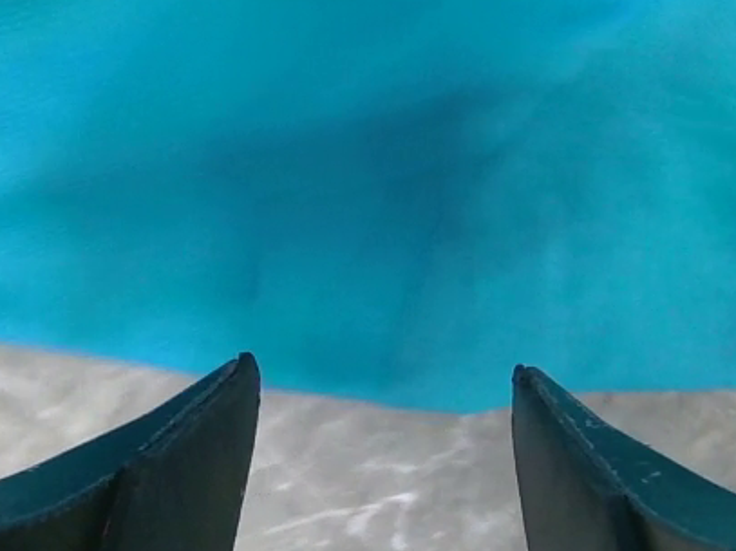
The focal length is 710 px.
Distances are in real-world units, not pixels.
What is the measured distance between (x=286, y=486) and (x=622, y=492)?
0.140m

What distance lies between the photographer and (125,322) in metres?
0.173

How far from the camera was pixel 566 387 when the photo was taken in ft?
0.652

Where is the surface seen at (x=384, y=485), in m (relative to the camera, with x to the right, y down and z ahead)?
(0.005, 0.062, 0.208)

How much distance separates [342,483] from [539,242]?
0.091 metres

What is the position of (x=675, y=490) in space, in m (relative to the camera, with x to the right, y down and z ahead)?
(0.036, 0.025, 0.080)

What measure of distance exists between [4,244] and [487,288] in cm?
11.2

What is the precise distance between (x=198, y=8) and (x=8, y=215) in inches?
2.42

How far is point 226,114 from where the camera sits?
0.503ft

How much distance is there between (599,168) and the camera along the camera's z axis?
0.552 feet

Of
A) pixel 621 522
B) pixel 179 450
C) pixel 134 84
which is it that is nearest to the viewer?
pixel 621 522

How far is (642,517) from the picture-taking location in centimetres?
7.0

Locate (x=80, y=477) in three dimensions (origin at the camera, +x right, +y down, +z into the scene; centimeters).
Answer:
(-3.4, 2.4, 8.6)

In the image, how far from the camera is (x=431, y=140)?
160 mm

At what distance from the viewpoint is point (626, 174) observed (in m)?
0.170

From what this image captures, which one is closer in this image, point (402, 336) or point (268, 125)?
point (268, 125)

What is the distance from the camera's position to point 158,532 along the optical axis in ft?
0.310

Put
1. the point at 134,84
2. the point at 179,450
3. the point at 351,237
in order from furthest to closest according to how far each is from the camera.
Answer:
the point at 351,237 > the point at 134,84 > the point at 179,450

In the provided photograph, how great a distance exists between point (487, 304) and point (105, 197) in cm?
9.4

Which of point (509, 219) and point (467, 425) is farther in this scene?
point (467, 425)

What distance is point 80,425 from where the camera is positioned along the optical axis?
0.186 meters

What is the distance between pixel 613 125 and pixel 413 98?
49mm

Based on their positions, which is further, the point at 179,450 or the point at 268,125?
the point at 268,125
